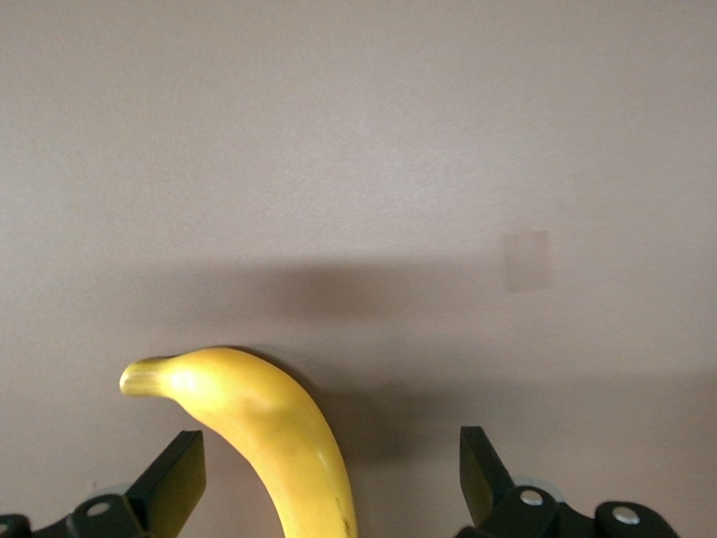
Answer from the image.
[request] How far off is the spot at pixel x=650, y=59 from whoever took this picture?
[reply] The spot at pixel x=650, y=59 sits about 20.6 cm away.
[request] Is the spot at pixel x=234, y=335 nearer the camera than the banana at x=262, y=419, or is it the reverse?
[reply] The banana at x=262, y=419 sits closer.
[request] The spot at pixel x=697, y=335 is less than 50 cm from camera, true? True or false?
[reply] true
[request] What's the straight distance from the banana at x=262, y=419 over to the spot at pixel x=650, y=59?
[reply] Approximately 24.7 cm.
